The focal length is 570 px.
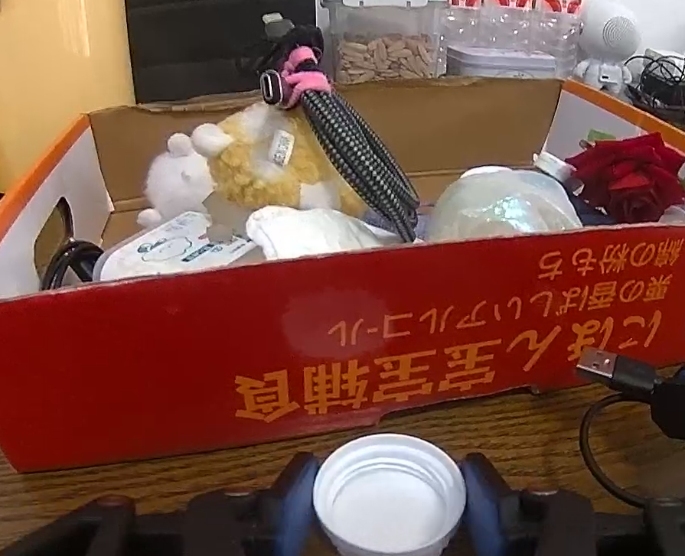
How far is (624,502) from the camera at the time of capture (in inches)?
6.12

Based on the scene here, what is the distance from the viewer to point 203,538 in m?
0.083

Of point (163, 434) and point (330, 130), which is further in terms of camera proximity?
point (330, 130)

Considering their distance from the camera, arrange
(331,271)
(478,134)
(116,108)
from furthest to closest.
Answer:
(478,134) > (116,108) > (331,271)

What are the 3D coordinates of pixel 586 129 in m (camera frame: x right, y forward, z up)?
(0.161, 0.350, 0.102)

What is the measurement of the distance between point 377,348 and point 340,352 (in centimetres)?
1.1

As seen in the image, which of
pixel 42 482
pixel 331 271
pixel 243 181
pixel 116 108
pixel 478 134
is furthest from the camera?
pixel 478 134

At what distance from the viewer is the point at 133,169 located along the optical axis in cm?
35.1

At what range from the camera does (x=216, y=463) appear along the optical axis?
0.180m

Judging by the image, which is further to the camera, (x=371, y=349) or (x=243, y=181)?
(x=243, y=181)

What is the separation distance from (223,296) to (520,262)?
0.277 ft

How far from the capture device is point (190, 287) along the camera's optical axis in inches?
5.72

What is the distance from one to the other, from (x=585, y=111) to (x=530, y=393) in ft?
0.766

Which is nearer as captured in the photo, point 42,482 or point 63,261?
point 42,482

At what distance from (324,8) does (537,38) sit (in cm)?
25.2

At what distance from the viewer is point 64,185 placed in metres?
0.271

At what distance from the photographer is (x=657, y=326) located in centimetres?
19.2

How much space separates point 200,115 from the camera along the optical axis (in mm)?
343

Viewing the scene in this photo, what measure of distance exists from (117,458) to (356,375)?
0.086 m

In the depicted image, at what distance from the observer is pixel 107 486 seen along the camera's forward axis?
0.171 metres

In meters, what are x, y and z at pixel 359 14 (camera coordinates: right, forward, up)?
(0.012, 0.500, 0.250)

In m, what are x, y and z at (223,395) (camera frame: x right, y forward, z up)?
(-0.036, 0.168, -0.035)

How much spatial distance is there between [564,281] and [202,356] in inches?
4.39
